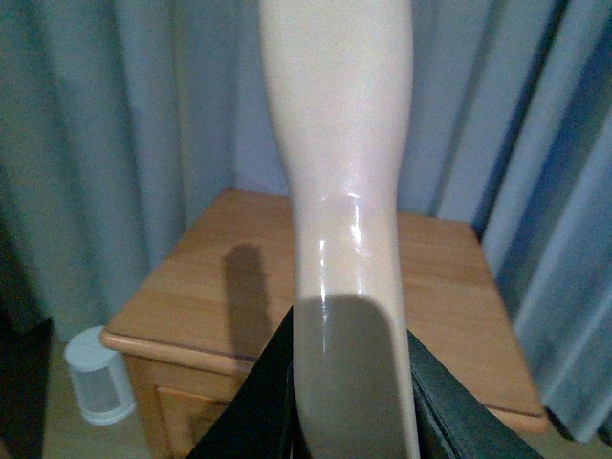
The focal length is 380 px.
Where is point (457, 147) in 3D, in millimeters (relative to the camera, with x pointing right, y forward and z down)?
(244, 611, -139)

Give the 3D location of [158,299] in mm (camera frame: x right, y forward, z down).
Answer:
(-183, 471, 81)

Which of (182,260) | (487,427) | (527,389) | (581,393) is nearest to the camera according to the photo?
(487,427)

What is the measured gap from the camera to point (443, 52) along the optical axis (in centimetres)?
55.1

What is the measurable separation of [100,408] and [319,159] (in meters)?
0.776

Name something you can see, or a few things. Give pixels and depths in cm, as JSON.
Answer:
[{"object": "beige handle", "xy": [339, 143], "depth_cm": 8.2}, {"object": "nightstand", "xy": [275, 277], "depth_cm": 51.3}]

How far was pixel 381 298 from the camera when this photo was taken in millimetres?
73

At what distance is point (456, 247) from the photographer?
628 mm

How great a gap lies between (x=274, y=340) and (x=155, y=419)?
0.471m

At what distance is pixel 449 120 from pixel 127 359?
0.562 m

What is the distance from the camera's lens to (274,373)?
0.073m

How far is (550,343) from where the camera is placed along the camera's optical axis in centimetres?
67.6

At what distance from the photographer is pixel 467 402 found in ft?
0.221

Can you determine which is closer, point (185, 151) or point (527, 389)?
point (527, 389)

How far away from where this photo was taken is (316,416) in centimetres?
6.7

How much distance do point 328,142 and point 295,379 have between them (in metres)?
0.049

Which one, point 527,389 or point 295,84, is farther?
point 527,389

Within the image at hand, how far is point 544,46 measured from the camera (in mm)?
518
